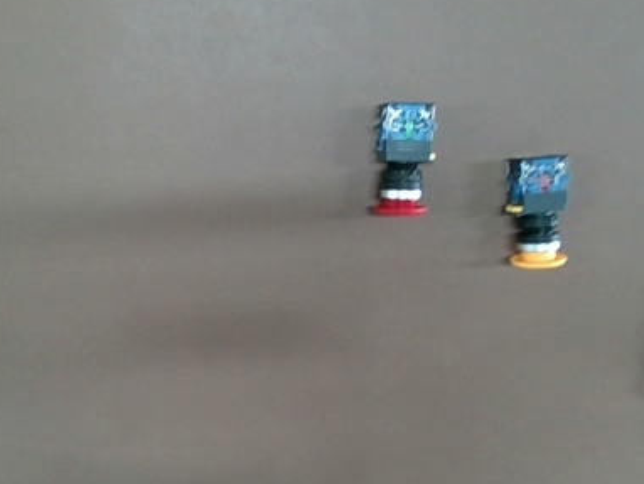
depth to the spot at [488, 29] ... 48 cm
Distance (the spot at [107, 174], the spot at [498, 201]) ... 29 cm
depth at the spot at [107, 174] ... 46 cm
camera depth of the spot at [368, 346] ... 51 cm
